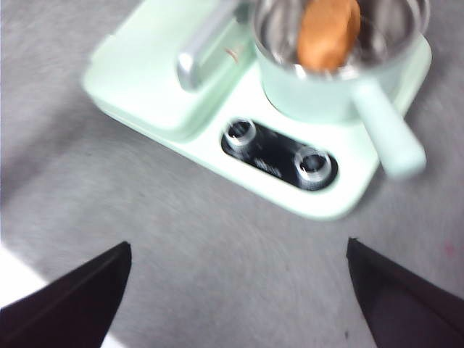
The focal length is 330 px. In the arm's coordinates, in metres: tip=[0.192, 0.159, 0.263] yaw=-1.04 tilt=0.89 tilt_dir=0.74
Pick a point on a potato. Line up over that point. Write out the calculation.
Potato: pixel (328, 30)
Spot straight below the gripper: (293, 314)
Error right in the image: about 0.059 m
Error up in the image: about 0.227 m
Image right, in the arm's axes = (cos(yaw), sin(yaw)) = (cos(-1.04), sin(-1.04)) = (0.506, -0.862)
Image up, in the arm's axes = (-sin(yaw), cos(yaw)) = (0.862, 0.506)
Move = error right * image right + error up * image up = 0.059 * (0.506, -0.862) + 0.227 * (0.862, 0.506) = (0.226, 0.064) m
Target = tip + move = (0.192, 0.159) + (0.226, 0.064) = (0.418, 0.223) m
Distance to move = sqrt(0.226^2 + 0.064^2) = 0.235 m
Already lined up (within 0.02 m)? 0.235 >= 0.02, so no
